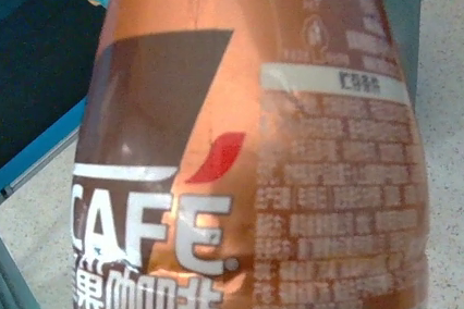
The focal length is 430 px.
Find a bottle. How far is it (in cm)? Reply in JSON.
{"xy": [248, 193], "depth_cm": 5.5}
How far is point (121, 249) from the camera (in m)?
0.06
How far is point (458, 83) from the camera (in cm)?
49.4
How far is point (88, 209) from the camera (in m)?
0.06
